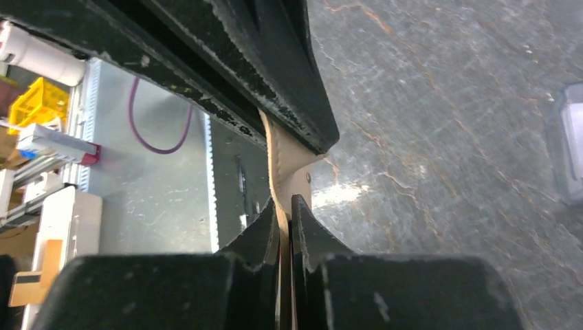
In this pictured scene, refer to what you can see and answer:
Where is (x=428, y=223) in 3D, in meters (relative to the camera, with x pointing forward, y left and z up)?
(0.323, -0.151, -0.062)

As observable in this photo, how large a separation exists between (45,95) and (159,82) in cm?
305.2

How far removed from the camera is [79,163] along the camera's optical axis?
24.92 inches

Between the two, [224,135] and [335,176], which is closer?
[335,176]

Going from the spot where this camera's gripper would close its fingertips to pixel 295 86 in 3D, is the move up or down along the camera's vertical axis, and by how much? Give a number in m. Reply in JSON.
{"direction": "up", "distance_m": 0.037}

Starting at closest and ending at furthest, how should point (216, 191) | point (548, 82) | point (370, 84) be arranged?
point (548, 82), point (370, 84), point (216, 191)

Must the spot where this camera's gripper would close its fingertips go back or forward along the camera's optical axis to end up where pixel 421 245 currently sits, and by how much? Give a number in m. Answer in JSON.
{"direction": "forward", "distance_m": 0.171}

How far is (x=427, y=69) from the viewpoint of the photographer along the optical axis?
0.369 metres

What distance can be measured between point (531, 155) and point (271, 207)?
0.307m

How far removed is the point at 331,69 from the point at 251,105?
38.7cm

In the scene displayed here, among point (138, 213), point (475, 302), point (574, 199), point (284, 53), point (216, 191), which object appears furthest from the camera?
point (138, 213)

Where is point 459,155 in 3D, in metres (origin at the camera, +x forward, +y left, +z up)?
(0.327, -0.188, 0.012)

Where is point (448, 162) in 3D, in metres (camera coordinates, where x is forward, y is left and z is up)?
(0.330, -0.177, 0.004)

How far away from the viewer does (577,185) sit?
264 millimetres

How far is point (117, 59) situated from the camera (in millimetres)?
61

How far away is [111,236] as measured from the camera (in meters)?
0.562

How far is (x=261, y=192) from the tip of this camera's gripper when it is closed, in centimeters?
28.6

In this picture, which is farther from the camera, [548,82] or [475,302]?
[548,82]

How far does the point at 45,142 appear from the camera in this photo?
1.838ft

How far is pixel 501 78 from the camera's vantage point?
0.327 m

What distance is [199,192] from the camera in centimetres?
48.6

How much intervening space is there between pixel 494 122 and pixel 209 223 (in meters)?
0.398

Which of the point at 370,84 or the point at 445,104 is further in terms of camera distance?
the point at 370,84

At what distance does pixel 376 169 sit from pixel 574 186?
182 mm

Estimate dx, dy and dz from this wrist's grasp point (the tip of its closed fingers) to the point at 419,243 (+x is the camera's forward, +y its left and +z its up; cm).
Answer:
(17.2, -14.2, -6.7)

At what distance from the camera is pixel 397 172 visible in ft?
1.156

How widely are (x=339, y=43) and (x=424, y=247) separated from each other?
0.304 meters
